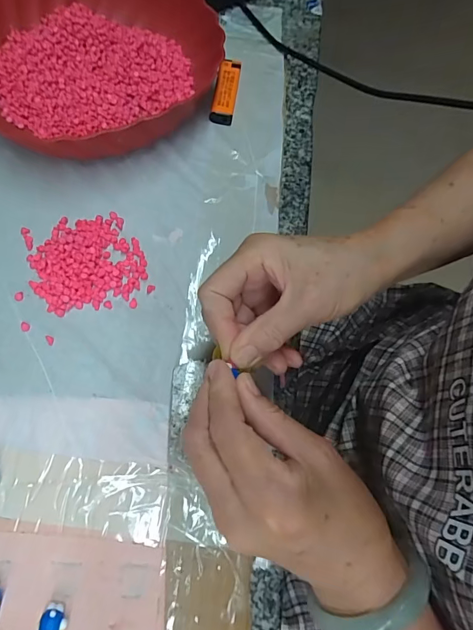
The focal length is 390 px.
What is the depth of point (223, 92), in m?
0.386
